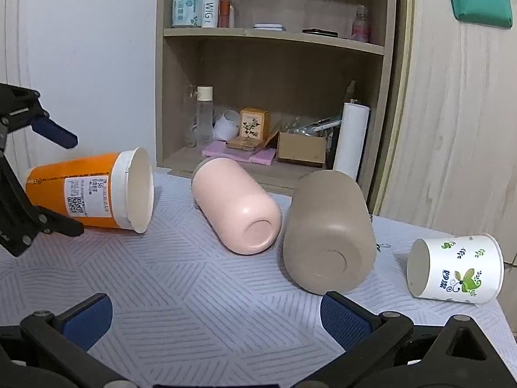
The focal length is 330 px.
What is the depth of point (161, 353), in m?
0.195
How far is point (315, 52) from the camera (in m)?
0.755
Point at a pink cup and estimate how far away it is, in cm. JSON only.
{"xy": [244, 216], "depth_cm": 26.8}
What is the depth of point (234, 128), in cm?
84.2
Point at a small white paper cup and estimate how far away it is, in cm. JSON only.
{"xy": [459, 269], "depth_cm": 21.0}
